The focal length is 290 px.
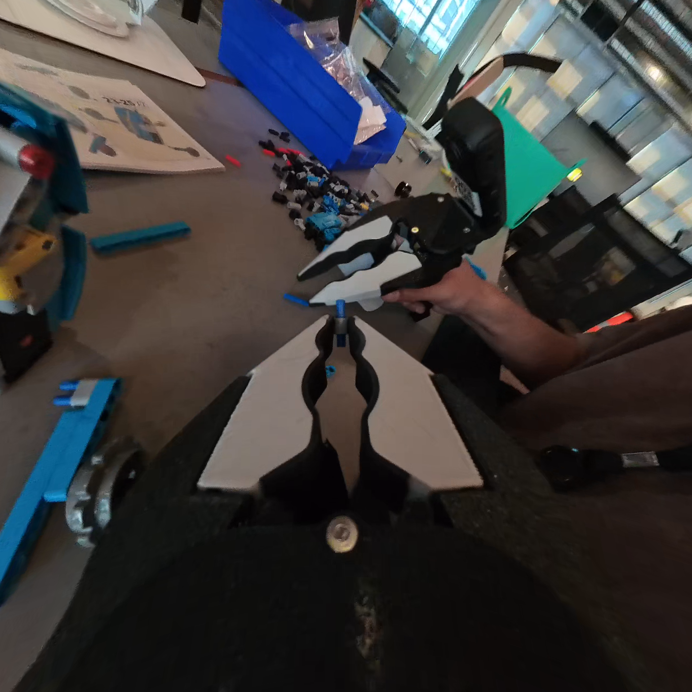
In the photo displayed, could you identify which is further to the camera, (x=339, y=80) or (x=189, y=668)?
(x=339, y=80)

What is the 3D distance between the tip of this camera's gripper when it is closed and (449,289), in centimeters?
18.5

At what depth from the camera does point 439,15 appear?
464.7cm

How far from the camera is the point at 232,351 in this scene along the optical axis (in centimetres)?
20.6

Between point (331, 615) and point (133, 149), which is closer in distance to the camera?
point (331, 615)

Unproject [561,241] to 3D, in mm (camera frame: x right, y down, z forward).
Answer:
(932, -453, 1257)

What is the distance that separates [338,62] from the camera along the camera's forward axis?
47.8 cm

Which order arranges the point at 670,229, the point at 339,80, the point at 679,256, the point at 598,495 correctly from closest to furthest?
the point at 598,495 < the point at 339,80 < the point at 679,256 < the point at 670,229

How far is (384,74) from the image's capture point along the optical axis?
4.817 ft

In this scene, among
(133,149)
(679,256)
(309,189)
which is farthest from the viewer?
(679,256)

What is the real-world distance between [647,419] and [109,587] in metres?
0.29

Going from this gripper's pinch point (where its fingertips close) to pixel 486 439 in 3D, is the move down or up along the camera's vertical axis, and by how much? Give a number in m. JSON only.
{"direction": "down", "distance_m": 0.038}

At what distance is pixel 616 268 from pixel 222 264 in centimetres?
144.6

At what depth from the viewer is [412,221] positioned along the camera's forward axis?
0.27 meters

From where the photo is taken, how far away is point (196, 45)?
468 mm

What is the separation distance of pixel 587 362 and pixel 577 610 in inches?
13.00

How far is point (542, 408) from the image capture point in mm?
270

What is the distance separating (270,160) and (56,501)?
41.7 cm

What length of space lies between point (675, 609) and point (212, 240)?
1.179 feet

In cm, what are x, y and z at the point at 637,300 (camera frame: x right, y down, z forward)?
(105.0, -16.3, 104.7)

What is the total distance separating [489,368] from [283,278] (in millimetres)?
273

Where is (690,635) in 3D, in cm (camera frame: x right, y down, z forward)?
(14.5, 12.2, 12.2)

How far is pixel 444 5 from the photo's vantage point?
4.59m

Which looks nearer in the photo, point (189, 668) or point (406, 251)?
point (189, 668)

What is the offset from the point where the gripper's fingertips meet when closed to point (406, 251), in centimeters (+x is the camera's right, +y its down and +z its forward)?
(5.3, -6.9, 10.5)

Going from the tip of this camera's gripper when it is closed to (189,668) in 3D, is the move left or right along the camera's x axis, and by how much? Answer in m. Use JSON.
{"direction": "left", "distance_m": 0.020}

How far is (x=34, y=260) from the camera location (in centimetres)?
10.0
